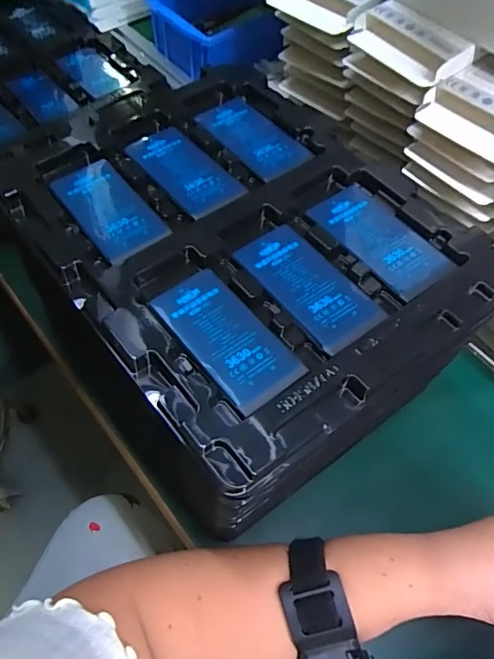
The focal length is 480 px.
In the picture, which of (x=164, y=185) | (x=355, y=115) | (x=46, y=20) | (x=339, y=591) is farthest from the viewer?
(x=46, y=20)

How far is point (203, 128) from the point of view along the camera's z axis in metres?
0.359

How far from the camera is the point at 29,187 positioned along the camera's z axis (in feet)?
1.025

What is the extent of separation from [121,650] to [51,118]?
0.460 m

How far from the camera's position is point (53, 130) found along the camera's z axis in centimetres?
45.9

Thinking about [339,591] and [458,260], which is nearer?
[339,591]

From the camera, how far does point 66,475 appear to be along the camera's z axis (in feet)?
3.825

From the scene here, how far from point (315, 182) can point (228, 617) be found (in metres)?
0.276

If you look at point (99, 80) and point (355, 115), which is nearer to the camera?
point (355, 115)

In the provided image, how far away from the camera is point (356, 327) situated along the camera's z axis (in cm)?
26.8

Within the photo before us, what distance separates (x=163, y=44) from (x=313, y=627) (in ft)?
2.290

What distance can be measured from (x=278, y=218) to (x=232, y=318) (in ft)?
0.268

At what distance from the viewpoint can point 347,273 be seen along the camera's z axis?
0.290 m

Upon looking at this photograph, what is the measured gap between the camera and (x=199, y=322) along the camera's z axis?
26.4cm

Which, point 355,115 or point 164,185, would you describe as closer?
point 164,185

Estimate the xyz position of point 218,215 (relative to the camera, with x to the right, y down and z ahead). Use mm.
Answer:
(-19, -69, 310)

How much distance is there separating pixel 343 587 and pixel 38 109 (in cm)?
49.0

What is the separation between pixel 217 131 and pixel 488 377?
0.299 meters

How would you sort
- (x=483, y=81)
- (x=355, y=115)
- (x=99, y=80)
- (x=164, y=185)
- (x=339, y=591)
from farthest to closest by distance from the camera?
(x=99, y=80) > (x=355, y=115) > (x=483, y=81) > (x=164, y=185) > (x=339, y=591)

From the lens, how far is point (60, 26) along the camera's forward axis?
0.568 m

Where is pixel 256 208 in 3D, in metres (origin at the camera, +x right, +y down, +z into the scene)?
(0.004, -0.074, 0.315)

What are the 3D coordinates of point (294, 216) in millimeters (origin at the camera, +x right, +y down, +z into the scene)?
(29, -70, 321)

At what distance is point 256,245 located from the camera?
299mm
